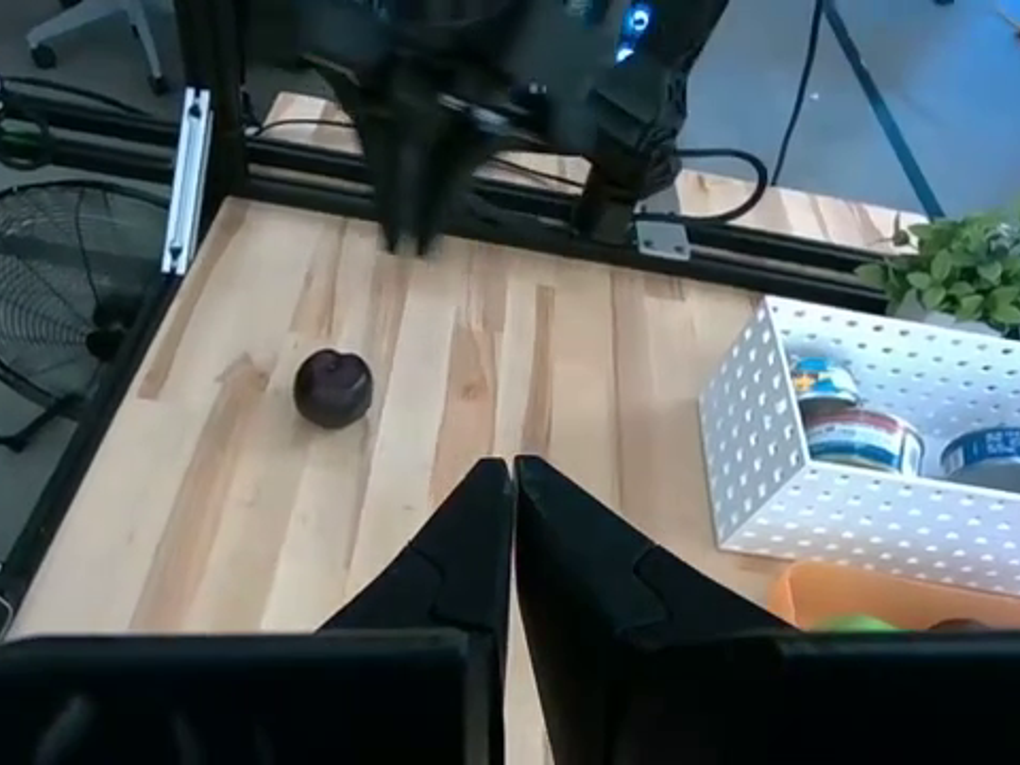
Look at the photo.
Judging by the image, how wide do you think the dark round fruit @ column 330, row 389 is?
=> 2.2in.
